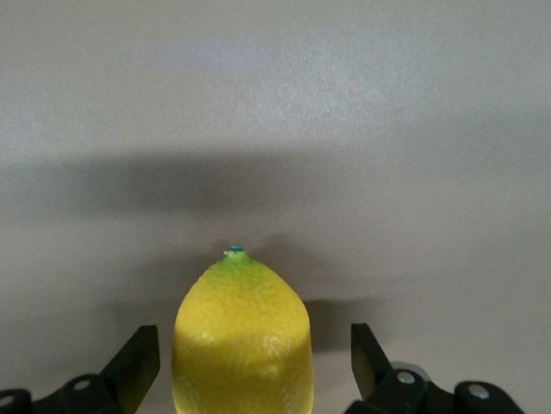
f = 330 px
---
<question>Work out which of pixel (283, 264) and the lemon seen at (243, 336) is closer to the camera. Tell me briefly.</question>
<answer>Looks like the lemon seen at (243, 336).</answer>
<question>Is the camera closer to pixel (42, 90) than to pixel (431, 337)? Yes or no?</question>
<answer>Yes</answer>
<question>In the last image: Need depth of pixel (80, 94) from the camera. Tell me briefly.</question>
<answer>About 14.8 centimeters from the camera.</answer>
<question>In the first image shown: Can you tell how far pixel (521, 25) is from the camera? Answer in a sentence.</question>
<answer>I'd say 14.5 centimeters.</answer>
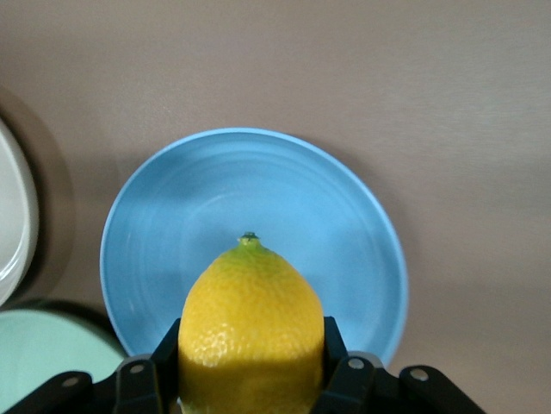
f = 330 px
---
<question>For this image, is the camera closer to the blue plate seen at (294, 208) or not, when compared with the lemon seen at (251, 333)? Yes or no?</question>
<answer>No</answer>
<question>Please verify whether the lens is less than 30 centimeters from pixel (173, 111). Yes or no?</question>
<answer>Yes</answer>
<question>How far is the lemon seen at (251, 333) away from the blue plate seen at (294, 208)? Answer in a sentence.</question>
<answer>I'd say 11.3 centimeters.</answer>
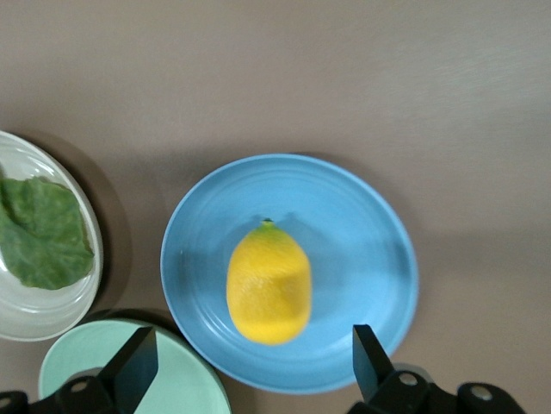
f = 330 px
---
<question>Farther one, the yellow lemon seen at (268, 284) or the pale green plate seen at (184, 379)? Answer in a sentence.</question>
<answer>The pale green plate sits farther back.</answer>
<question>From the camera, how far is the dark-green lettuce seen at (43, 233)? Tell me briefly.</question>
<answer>Looks like 30.7 centimeters.</answer>
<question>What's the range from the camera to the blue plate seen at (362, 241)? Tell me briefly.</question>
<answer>About 25.9 centimeters from the camera.</answer>
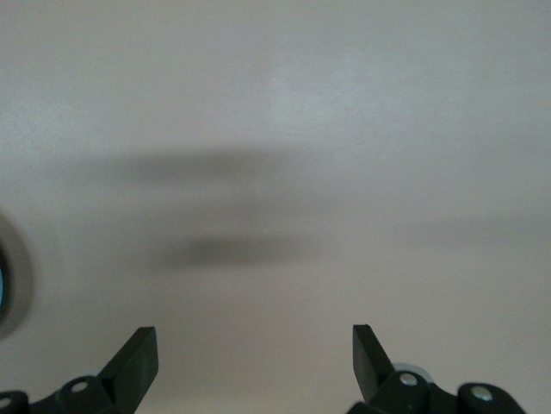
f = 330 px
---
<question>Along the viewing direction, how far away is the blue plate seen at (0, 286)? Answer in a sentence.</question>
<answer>The blue plate seen at (0, 286) sits about 36.5 centimeters away.</answer>
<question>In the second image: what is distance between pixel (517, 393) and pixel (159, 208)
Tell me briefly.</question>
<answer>Roughly 26.7 centimeters in a straight line.</answer>
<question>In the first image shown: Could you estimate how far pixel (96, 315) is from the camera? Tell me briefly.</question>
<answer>17.0 centimeters or so.</answer>
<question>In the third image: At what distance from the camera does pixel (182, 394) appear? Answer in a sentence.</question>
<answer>The depth is 32.7 centimeters.</answer>
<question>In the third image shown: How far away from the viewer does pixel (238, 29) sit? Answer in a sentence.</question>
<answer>It's 24.7 centimeters away.</answer>
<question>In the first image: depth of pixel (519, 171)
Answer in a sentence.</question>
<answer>Its depth is about 15.9 centimeters.</answer>
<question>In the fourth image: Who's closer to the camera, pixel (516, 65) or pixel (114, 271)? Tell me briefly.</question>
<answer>Pixel (516, 65), it seems.</answer>
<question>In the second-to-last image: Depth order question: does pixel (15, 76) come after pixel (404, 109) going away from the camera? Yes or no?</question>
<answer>Yes</answer>
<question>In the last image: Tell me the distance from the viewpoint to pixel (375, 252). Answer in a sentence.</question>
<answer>Pixel (375, 252) sits about 36.8 centimeters away.</answer>
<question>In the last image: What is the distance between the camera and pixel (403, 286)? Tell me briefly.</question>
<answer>Close to 37.7 centimeters.</answer>
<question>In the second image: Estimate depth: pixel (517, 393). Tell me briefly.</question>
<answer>21.6 centimeters from the camera.</answer>
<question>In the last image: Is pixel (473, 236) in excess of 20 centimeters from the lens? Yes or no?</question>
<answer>Yes</answer>
